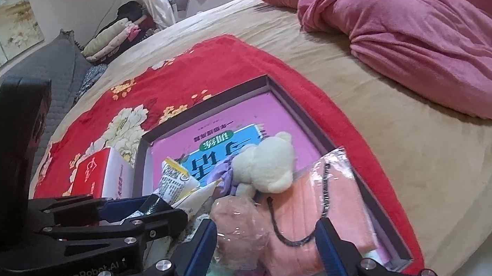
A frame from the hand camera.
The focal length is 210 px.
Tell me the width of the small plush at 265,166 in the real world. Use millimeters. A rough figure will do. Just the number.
57
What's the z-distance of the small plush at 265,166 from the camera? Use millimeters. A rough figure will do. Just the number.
179
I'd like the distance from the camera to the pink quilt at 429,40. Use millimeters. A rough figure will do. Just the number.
202
